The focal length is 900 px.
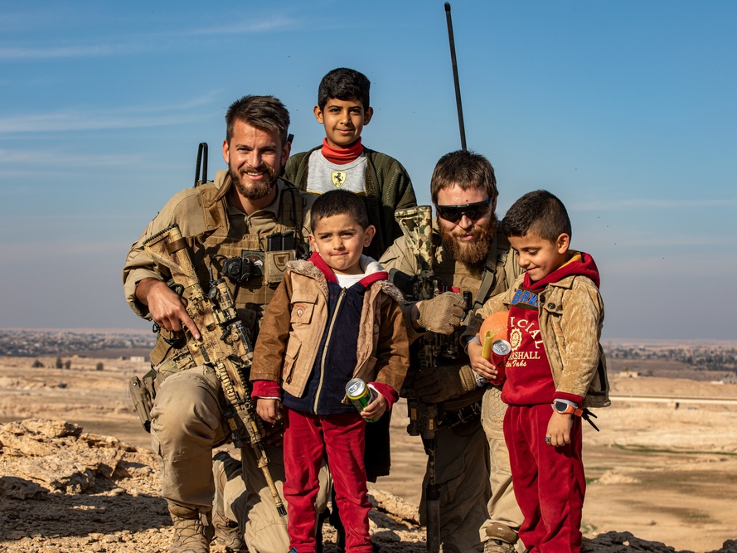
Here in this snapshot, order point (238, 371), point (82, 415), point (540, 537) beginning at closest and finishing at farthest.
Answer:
point (540, 537)
point (238, 371)
point (82, 415)

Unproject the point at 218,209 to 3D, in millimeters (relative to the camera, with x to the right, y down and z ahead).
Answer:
(-991, -444, 5901)

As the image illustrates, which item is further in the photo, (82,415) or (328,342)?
(82,415)

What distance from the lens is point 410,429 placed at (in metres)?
5.77

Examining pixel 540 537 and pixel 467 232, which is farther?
pixel 467 232

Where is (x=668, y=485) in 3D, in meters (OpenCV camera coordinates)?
(7.20, 5.01, 21.63)

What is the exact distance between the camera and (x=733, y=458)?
27502 millimetres

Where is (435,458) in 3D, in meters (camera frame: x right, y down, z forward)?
(0.44, 1.20, 5.88)

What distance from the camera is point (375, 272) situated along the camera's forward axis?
4888 mm

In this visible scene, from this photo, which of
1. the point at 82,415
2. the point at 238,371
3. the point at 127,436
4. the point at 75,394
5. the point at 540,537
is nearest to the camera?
the point at 540,537

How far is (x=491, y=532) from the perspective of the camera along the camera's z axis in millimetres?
5111

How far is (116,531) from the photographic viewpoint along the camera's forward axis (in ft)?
21.4

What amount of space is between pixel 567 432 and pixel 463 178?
1.81 meters

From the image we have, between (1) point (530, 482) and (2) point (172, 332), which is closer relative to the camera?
(1) point (530, 482)

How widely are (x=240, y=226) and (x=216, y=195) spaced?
0.86 feet

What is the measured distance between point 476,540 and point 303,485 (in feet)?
5.54

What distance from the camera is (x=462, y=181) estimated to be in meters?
5.48

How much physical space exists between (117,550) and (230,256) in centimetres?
211

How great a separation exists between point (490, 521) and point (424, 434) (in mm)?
764

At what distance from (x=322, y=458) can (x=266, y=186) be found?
6.05 ft

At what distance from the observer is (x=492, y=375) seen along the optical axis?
16.1 feet

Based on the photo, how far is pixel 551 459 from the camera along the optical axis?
4506mm

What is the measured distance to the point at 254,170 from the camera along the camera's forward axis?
5761mm
